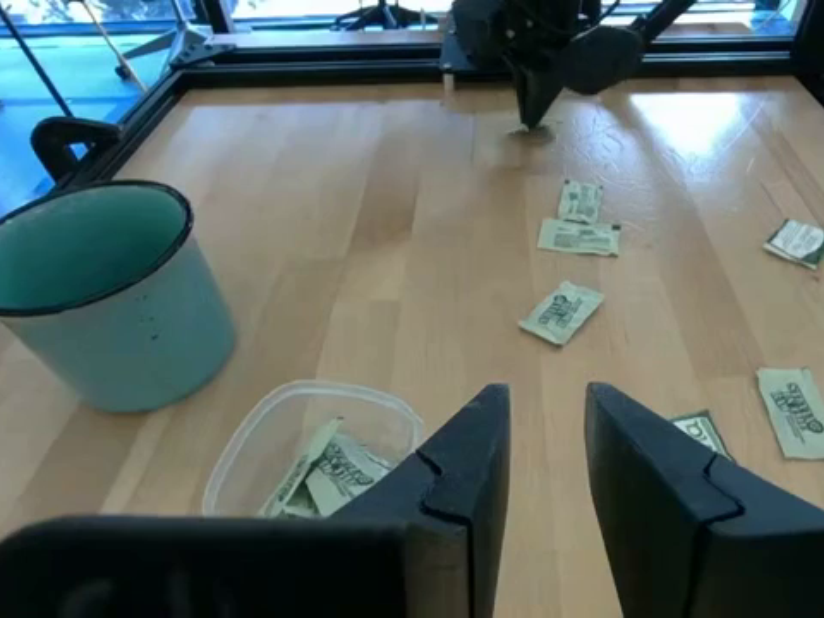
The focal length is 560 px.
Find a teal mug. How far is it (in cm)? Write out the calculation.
Location: (84, 268)
Opposite edges: (53, 194), (131, 411)
Apparent span = √((131 - 53)² + (411 - 194)²) = 231 px
Real span ≈ 13.3 cm
Depth = focal length · real span / apparent span = 560 · 13.3 / 231 = 32.2 cm
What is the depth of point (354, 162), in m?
0.525
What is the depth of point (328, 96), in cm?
62.8
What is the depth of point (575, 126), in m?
0.566
